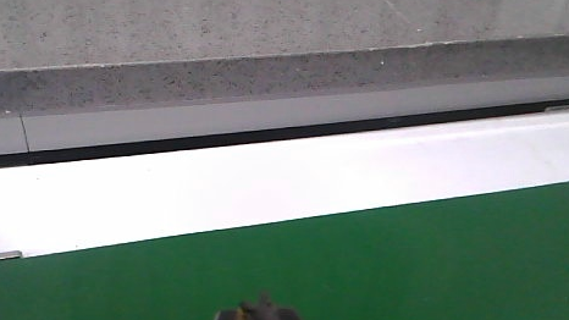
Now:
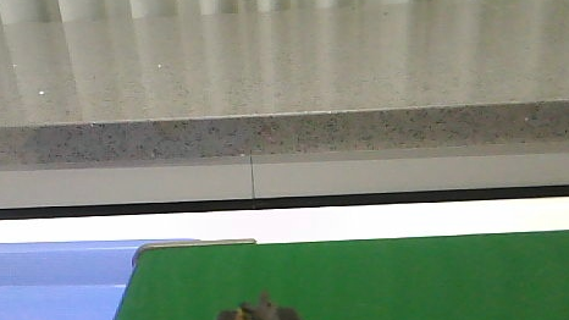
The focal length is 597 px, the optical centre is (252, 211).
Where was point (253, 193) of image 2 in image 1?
[27, 146]
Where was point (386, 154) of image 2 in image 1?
[167, 104]
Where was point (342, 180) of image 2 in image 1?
[124, 130]
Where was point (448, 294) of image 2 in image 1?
[211, 310]
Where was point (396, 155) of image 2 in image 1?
[177, 105]
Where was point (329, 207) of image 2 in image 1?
[111, 160]
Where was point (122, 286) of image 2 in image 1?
out of view
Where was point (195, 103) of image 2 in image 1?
out of view
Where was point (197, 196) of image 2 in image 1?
out of view
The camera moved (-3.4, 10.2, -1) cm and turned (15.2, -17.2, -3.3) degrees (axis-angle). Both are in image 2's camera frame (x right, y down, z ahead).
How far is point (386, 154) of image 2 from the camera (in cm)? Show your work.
Same point in image 1: (167, 104)
Lens distortion: small
Without the rotation = (167, 104) rotated by (-15.2, 17.2, 3.3) degrees = (350, 265)
Shift in y = 265 - 154 = 111 px
Pixels from centre = 265 - 211 = 54 px
Depth = (focal length * move down - pixels from centre * move ahead) / shift = (597 * 10.2 - 54 * (-1)) / 111 = (6089.4 - (-54)) / 111 = 6143.4 / 111 = 55.3 cm
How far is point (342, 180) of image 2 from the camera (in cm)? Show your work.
Same point in image 1: (124, 130)
Lens distortion: small
Without the rotation = (124, 130) rotated by (-15.2, 17.2, 3.3) degrees = (306, 289)
Shift in y = 289 - 180 = 109 px
Pixels from centre = 289 - 211 = 78 px
Depth = (focal length * move down - pixels from centre * move ahead) / shift = (597 * 10.2 - 78 * (-1)) / 109 = (6089.4 - (-78)) / 109 = 6167.4 / 109 = 56.6 cm
